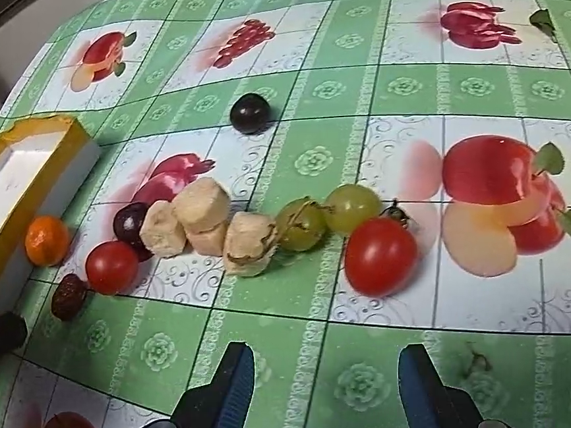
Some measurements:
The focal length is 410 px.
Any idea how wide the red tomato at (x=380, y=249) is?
approximately 3.0 cm
